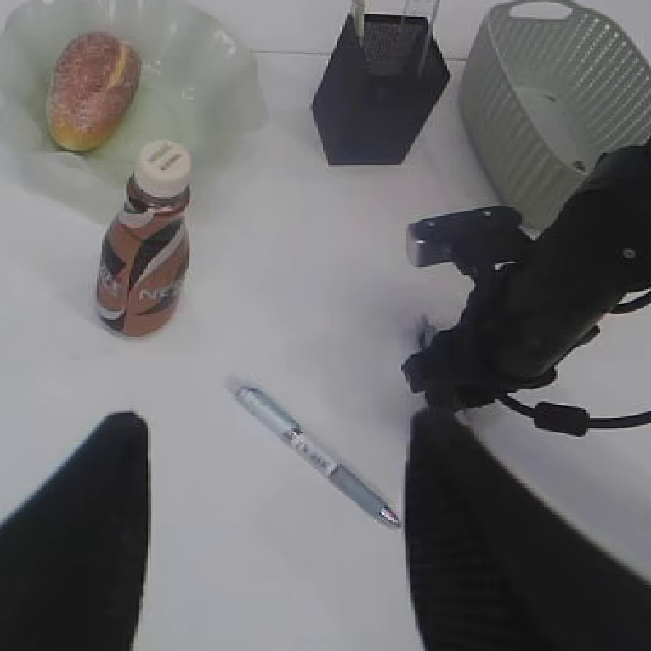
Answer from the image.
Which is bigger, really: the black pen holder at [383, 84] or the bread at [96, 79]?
the black pen holder

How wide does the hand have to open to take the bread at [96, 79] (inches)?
2.4 in

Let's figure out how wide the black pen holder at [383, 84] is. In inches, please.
3.7 in

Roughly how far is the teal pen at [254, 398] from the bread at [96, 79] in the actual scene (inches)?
10.7 in

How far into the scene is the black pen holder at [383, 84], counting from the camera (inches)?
25.6 in

